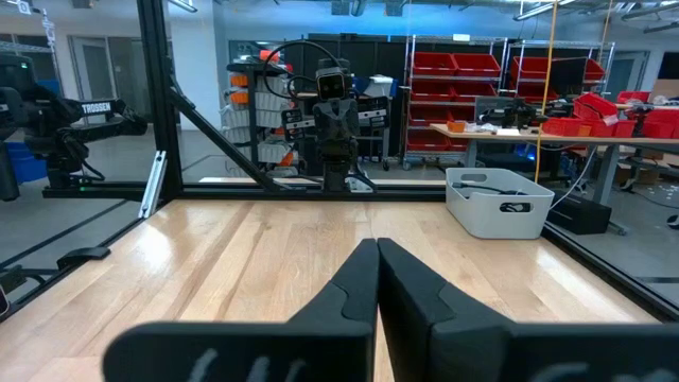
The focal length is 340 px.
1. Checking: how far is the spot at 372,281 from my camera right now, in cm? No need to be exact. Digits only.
7
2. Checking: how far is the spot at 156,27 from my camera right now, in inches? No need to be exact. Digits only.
25
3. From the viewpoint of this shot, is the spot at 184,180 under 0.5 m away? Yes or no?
No
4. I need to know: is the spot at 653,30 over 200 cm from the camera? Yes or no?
Yes
